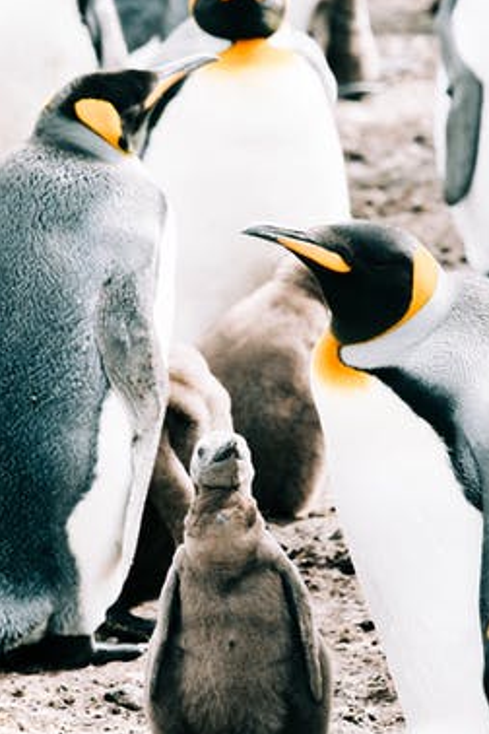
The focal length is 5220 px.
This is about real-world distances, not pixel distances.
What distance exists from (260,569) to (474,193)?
6320 millimetres

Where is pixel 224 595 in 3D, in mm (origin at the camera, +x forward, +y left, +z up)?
(8610, 34, -376)

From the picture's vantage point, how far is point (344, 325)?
8.86 meters

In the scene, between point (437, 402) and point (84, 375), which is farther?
point (84, 375)

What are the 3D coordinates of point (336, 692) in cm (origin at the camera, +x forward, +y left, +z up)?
(991, -17, -62)

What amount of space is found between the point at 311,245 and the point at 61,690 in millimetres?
1474

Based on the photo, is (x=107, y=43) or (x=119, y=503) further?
(x=107, y=43)

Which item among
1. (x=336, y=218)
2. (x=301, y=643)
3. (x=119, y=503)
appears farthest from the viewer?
(x=336, y=218)

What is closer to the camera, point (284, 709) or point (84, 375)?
point (284, 709)

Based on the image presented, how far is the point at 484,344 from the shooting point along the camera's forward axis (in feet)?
29.2

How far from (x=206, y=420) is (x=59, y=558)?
679 mm

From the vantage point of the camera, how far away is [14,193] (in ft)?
35.1

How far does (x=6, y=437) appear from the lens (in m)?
10.4

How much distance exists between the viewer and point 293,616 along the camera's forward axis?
28.1 ft

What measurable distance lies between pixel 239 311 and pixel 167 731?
132 inches

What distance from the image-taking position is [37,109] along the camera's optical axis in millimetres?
14170

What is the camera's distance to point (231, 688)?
335 inches

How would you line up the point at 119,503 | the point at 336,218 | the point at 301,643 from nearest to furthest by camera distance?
the point at 301,643 < the point at 119,503 < the point at 336,218

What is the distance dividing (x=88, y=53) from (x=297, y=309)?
8.47ft

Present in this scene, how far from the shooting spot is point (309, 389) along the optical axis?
11456mm

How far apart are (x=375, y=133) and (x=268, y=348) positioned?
6.18 metres

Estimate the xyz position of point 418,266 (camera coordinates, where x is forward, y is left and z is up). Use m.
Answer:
(8.83, -0.29, 0.17)

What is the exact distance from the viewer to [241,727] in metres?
8.55
